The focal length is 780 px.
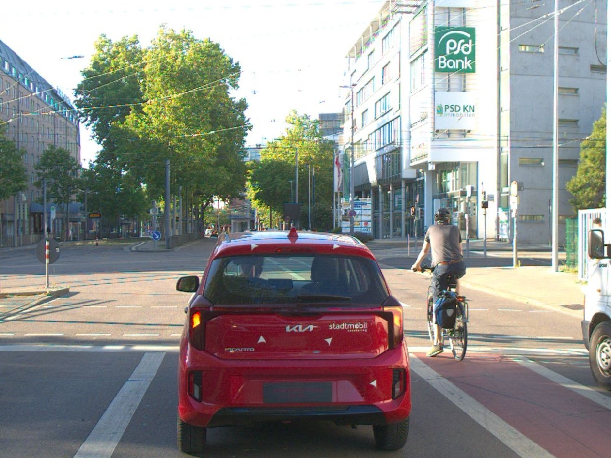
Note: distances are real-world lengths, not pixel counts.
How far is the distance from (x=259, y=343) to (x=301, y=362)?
0.29 meters

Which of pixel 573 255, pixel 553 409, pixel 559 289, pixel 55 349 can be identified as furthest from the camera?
pixel 573 255

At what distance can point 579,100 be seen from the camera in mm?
63640

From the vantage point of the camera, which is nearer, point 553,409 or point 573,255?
point 553,409

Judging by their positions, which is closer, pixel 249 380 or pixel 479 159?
pixel 249 380

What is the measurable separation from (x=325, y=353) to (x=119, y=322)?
818 centimetres

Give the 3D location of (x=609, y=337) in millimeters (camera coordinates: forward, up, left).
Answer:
(8042, -1068, -3127)

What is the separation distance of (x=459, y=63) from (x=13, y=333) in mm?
59752

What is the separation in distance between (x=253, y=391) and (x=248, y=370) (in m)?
0.14

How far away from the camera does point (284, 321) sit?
507 cm

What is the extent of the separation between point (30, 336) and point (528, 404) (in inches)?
277

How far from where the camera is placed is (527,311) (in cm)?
1554

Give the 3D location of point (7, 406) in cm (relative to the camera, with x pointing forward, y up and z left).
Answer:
(673, -146, 256)

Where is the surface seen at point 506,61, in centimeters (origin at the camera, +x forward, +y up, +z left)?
(6463, 1317, -1657)

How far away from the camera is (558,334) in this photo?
39.4 ft

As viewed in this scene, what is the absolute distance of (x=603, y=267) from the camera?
26.6 ft

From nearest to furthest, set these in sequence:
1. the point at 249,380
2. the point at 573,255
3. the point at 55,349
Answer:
the point at 249,380, the point at 55,349, the point at 573,255

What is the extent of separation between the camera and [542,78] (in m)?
62.7

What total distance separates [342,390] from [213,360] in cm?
85

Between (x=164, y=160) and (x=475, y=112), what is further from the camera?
(x=475, y=112)

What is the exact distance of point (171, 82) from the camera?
2491 inches

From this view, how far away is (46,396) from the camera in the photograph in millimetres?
7153

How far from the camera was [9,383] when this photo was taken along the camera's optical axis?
25.1 ft
